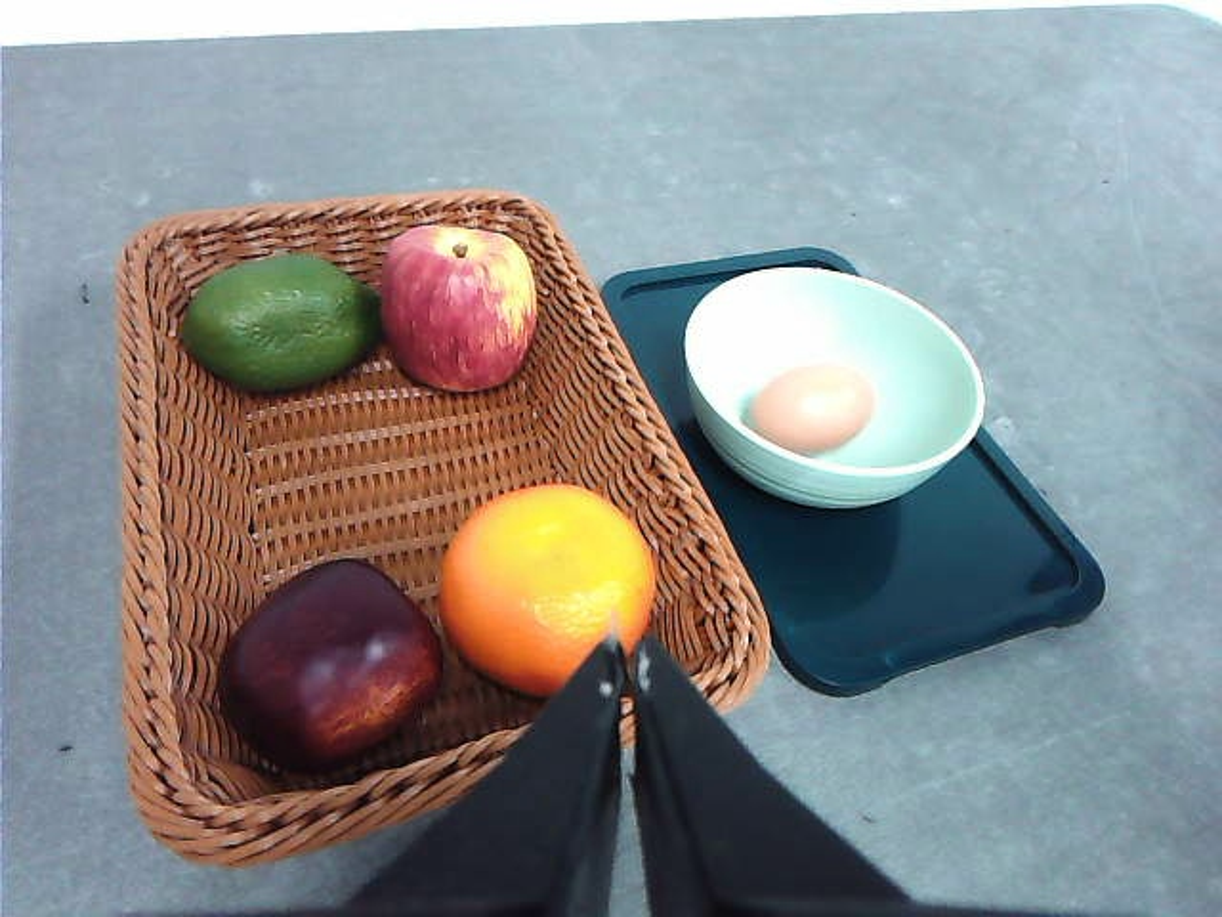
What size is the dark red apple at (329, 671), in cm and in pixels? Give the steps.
Physical size ≈ 5.8 cm
Opposite edges: (264, 600), (388, 735)
Size in pixels = √((388 − 264)² + (735 − 600)²) = 183 px
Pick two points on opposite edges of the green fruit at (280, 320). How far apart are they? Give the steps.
Physical size ≈ 5.8 cm
Opposite edges: (280, 255), (280, 388)
Size in pixels = 388 − 255 = 133 px
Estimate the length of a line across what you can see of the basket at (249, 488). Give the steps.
Physical size ≈ 19.9 cm
Opposite edges: (122, 576), (646, 393)
Size in pixels = √((646 − 122)² + (576 − 393)²) = 555 px
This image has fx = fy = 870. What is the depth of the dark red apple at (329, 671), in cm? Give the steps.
Depth = focal length × physical size ÷ size in pixels = 870 × 5.8 ÷ 183 = 27.6 cm
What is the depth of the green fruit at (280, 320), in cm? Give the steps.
Depth = focal length × physical size ÷ size in pixels = 870 × 5.8 ÷ 133 = 37.9 cm
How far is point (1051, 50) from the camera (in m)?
0.83
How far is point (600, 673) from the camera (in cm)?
11.3
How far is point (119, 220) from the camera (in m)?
0.49
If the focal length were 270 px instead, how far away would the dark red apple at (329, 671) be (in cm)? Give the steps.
Depth = focal length × physical size ÷ size in pixels = 270 × 5.8 ÷ 183 = 8.6 cm
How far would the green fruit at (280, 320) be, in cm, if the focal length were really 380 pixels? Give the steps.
Depth = focal length × physical size ÷ size in pixels = 380 × 5.8 ÷ 133 = 16.6 cm
